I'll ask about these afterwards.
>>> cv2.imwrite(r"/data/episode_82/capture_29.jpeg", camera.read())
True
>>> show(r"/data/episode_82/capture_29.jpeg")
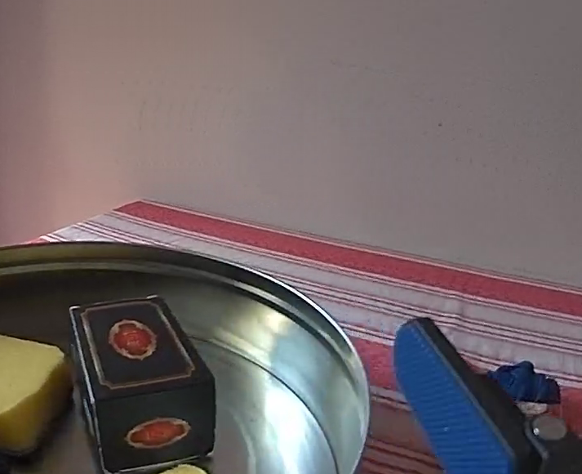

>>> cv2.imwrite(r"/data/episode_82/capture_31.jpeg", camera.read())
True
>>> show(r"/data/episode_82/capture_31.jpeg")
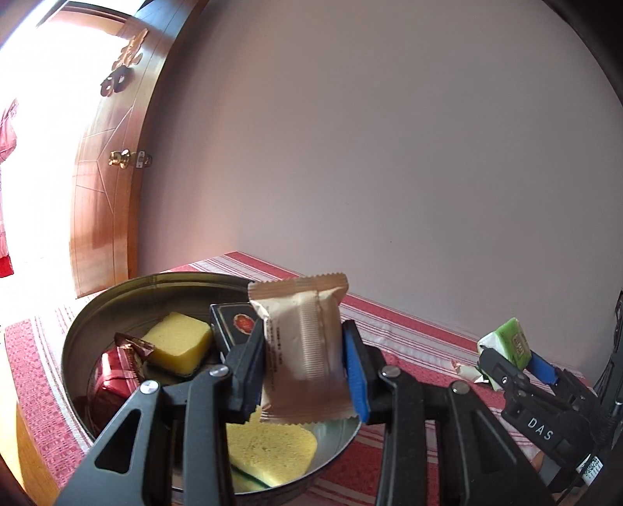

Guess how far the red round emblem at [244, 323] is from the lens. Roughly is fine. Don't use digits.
twenty-two centimetres
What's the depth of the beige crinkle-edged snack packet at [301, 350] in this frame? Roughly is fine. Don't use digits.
ten centimetres
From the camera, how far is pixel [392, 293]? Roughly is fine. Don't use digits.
fifty-one centimetres
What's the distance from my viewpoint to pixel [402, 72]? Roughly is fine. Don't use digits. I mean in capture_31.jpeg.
thirty-seven centimetres
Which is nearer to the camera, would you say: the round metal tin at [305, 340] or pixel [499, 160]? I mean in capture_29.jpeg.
the round metal tin at [305, 340]
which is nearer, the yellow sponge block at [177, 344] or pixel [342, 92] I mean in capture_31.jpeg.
the yellow sponge block at [177, 344]
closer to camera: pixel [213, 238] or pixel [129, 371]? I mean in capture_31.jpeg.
pixel [129, 371]
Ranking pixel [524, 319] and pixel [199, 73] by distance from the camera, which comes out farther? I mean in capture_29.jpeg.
pixel [199, 73]
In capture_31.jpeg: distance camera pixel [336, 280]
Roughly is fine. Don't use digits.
twelve centimetres
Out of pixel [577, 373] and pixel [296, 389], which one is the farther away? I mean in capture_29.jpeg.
pixel [577, 373]
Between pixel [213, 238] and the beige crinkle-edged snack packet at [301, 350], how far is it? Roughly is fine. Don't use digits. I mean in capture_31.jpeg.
sixty centimetres
